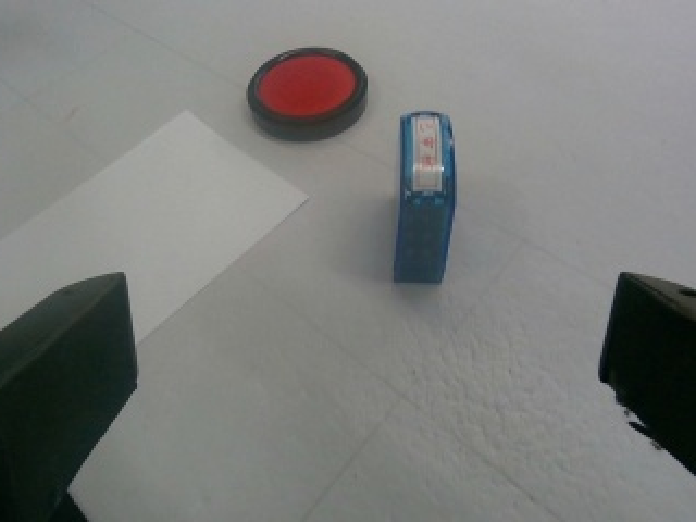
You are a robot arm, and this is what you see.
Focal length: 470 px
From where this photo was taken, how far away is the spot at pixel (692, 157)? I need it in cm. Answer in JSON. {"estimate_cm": 23.8}
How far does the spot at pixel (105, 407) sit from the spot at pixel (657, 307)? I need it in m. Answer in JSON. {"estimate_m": 0.093}
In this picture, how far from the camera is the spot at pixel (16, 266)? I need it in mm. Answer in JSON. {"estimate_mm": 226}
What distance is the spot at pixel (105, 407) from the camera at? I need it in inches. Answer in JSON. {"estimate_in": 3.0}
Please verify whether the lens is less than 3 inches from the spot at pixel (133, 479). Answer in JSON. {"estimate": false}
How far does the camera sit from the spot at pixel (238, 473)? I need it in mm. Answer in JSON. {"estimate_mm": 171}
